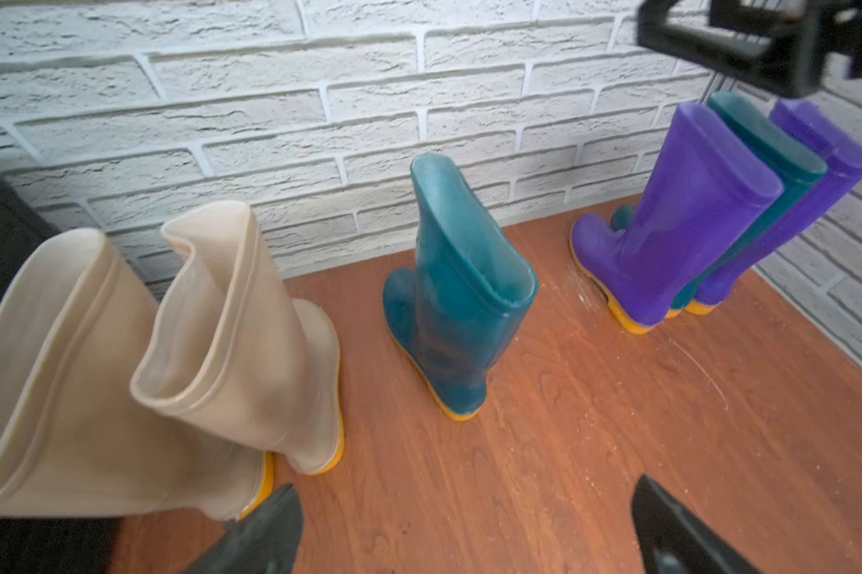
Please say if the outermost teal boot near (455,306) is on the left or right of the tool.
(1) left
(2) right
1
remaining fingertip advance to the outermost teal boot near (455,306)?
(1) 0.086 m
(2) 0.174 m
2
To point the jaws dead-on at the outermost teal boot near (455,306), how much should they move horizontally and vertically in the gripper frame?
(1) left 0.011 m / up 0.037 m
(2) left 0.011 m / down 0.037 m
2
